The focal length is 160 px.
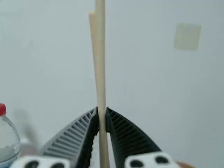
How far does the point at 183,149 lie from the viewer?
1.355 feet

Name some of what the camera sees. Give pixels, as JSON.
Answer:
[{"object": "upright chopstick", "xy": [100, 52]}, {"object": "red cap", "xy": [2, 108]}]

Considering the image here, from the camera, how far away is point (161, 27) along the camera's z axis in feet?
1.052
